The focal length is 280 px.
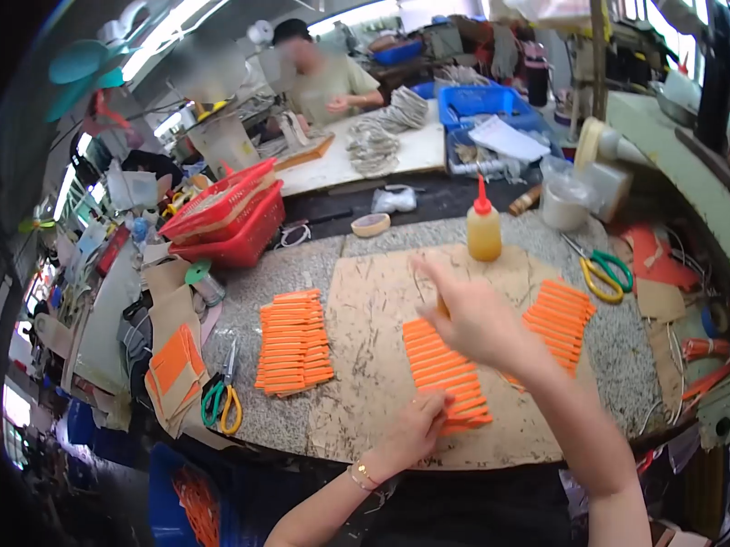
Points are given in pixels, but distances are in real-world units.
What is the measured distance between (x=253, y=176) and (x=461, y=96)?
1139 mm

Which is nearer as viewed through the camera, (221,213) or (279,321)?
(279,321)

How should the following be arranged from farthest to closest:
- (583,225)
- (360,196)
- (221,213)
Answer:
(360,196), (221,213), (583,225)

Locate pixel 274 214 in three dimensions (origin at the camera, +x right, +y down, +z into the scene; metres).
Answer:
(-0.262, -0.169, 0.768)

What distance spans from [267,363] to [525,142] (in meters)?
0.85

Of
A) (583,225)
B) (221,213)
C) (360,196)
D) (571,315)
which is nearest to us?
(571,315)

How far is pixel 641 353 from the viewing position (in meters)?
0.27

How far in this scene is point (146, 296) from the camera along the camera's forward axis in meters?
0.72

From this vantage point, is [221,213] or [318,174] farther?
[318,174]

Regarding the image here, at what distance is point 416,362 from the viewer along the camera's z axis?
1.396 ft

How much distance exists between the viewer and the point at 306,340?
1.673 feet

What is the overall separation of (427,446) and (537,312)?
0.27 m

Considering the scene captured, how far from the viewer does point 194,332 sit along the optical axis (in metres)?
0.65

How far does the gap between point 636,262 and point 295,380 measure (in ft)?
2.25

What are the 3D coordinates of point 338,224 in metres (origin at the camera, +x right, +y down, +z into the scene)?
(-0.074, -0.133, 0.761)

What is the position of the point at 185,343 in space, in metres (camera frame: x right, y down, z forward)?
(-0.478, 0.176, 0.611)

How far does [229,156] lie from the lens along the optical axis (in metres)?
1.00

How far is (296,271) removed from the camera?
0.67m

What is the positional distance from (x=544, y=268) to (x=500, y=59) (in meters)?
2.34

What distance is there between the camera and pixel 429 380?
0.40 m

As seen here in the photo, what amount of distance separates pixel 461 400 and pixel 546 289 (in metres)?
0.24

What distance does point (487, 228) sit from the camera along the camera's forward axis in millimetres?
457

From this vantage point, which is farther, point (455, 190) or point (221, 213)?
point (455, 190)
